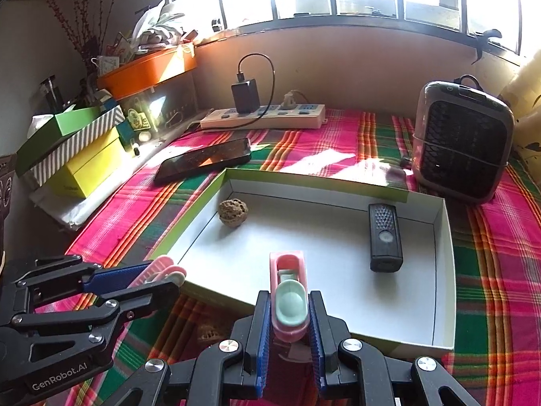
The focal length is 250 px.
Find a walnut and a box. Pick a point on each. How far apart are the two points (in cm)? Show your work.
Walnut: pixel (232, 211), depth ≈ 23.2 cm
Box: pixel (404, 311), depth ≈ 16.7 cm
Difference across the image ≈ 16.5 cm
Depth difference = 23.2 - 16.7 = 6.5 cm
Total distance = √(difference across the image² + depth difference²) = √(16.5² + 6.5²) = 17.7 cm
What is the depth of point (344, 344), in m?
0.078
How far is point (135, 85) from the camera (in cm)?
39.3
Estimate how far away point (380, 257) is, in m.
0.180
